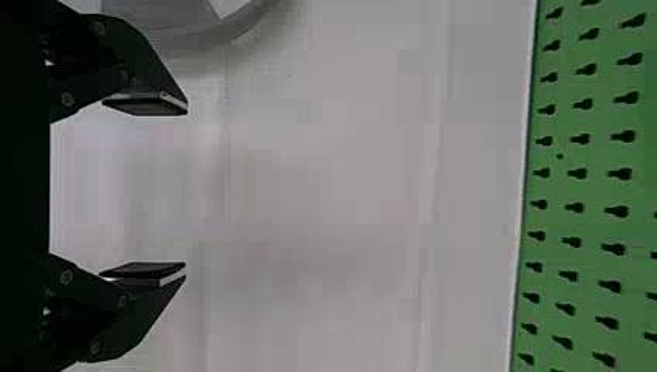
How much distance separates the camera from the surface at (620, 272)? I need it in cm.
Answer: approximately 42.9 cm
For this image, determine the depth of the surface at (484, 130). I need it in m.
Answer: approximately 0.485 m
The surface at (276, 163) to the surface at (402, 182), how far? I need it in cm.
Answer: approximately 16.3 cm
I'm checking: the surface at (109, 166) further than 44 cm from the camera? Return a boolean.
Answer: false
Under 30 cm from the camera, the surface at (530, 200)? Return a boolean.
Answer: false
